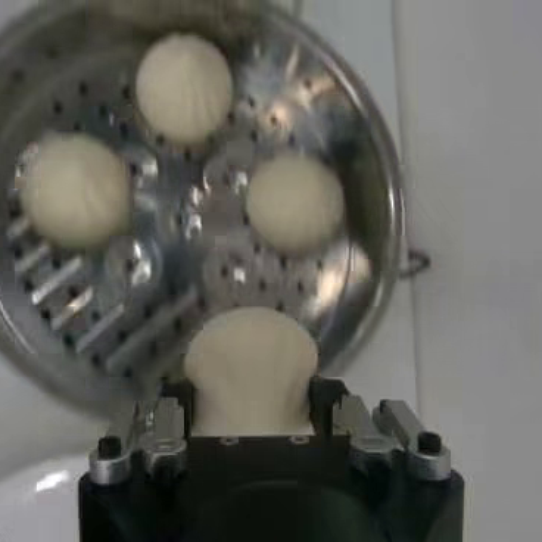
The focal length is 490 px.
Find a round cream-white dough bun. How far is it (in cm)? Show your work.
Pixel: (183, 80)
Endpoints: (158, 130), (212, 44)
Apparent size = sqrt((212 - 158)^2 + (130 - 44)^2) = 102 px
Actual size: about 7.3 cm
Depth = focal length * actual size / apparent size = 490 * 7.3 / 102 = 35.1 cm
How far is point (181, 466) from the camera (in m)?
0.15
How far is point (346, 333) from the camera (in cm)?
32.2
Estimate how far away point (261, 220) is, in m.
0.35
